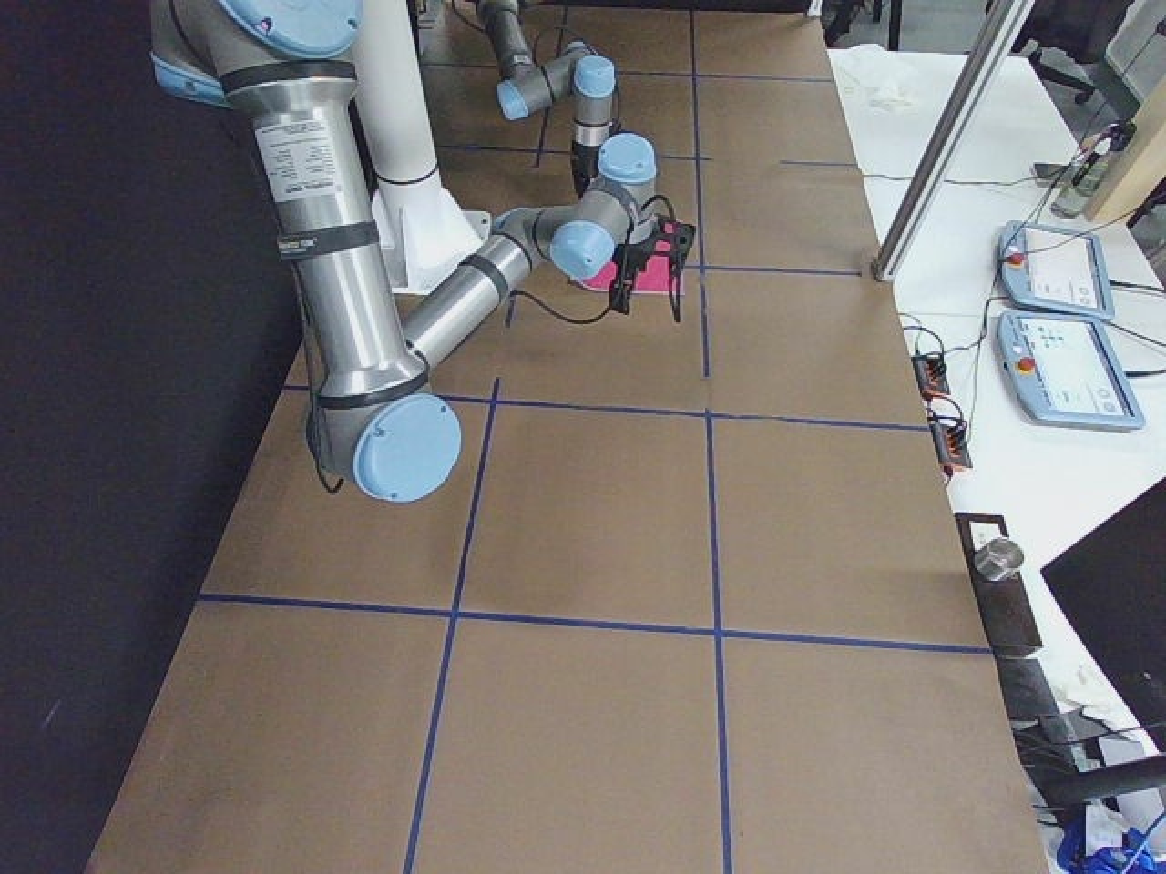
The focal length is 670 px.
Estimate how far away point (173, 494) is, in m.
1.099
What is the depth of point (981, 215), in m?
1.734
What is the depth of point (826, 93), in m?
1.875
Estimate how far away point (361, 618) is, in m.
1.020
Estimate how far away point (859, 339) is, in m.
1.349
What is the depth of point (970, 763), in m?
0.908
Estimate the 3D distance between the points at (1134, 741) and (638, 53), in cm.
198.5
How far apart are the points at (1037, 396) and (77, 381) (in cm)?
163.5
